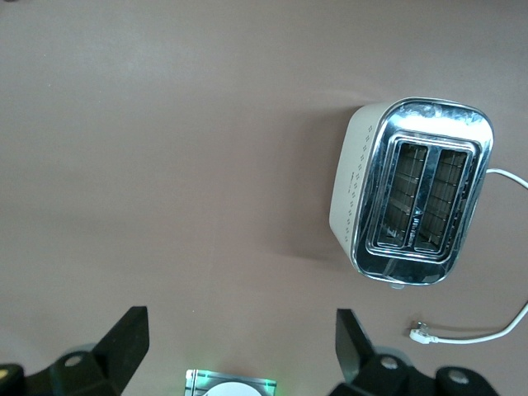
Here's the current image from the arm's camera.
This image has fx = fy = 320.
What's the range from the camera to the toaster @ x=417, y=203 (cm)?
42.0 centimetres
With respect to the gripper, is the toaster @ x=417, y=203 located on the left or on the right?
Right
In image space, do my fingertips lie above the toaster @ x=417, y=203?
No
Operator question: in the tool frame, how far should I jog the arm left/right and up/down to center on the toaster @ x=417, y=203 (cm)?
Right by 21.3 centimetres, up by 2.5 centimetres
